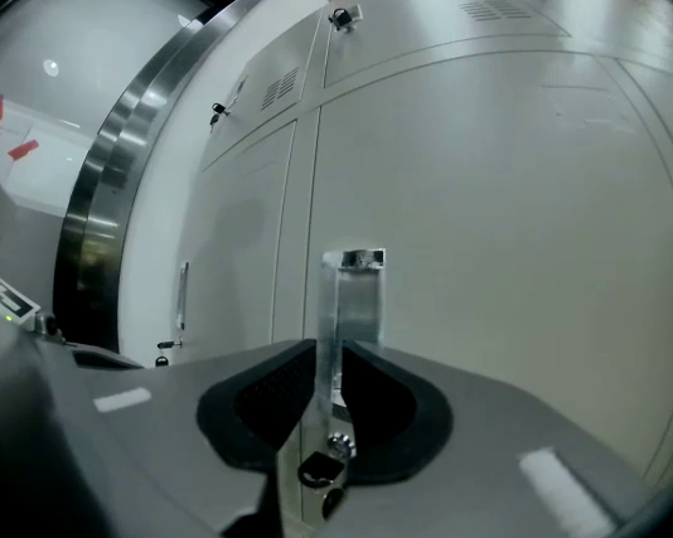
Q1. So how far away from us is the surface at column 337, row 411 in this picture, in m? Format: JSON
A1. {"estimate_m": 0.111}

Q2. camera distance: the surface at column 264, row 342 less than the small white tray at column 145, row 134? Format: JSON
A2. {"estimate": null}

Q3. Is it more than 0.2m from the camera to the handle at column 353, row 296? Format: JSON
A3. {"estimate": false}

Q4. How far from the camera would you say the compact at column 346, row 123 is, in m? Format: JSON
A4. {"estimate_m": null}

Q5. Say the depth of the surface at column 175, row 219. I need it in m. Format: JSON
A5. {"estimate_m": 0.307}

